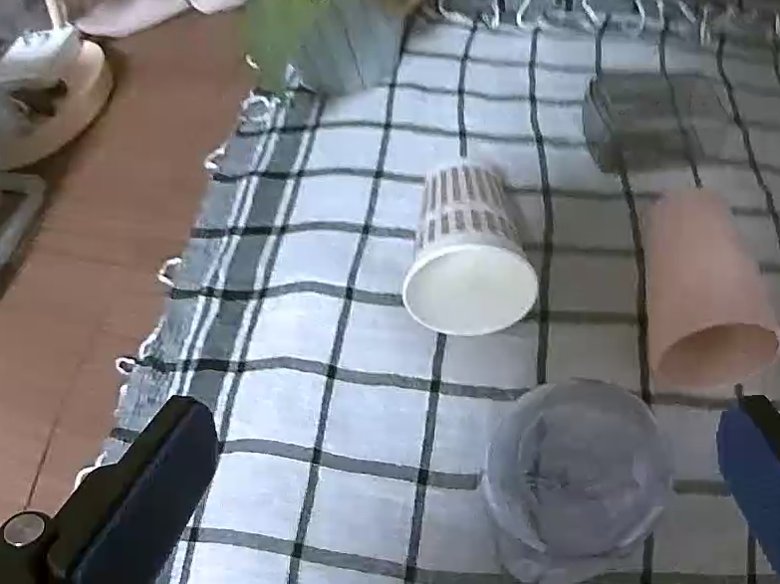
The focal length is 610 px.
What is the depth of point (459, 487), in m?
0.30
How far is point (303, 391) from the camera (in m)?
0.33
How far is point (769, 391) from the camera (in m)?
0.33
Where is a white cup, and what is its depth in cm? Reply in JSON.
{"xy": [470, 281], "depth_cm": 32.8}
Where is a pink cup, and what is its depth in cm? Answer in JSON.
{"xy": [691, 276], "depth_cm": 31.1}
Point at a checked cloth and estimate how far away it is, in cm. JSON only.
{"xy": [337, 581], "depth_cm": 26.4}
